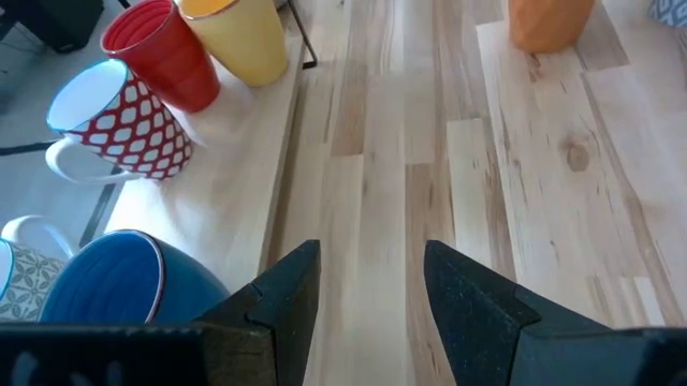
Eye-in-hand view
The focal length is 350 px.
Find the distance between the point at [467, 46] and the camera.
That's 409 mm.
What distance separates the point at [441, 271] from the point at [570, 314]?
That's roughly 33 mm.
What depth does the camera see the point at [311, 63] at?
Roughly 475 mm.
